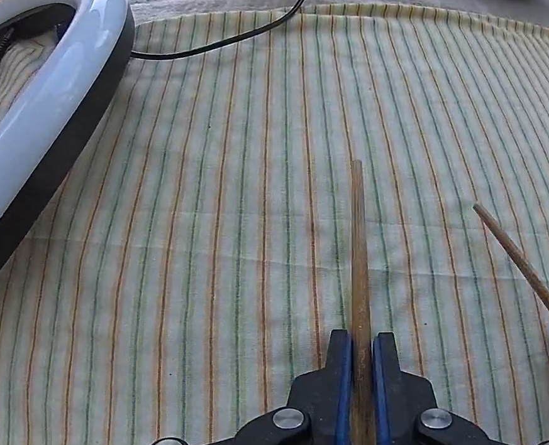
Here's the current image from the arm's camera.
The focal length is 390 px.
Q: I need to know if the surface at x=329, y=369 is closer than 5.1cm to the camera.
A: nope
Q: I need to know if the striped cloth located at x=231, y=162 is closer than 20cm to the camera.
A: yep
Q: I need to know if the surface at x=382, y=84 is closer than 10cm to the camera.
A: nope
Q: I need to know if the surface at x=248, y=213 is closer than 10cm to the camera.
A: nope
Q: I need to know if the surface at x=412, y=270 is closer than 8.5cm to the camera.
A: nope
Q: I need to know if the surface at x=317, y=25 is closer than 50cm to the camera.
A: yep
